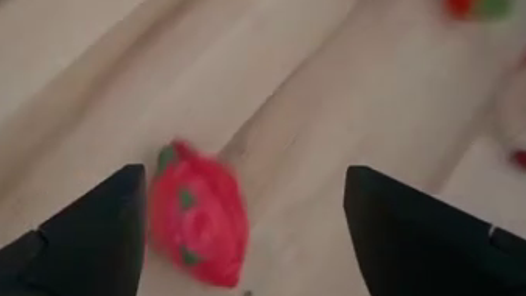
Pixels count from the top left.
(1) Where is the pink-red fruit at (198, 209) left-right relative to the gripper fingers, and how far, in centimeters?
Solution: left by 1.2 centimeters
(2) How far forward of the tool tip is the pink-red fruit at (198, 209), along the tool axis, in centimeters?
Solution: ~11.3 centimeters
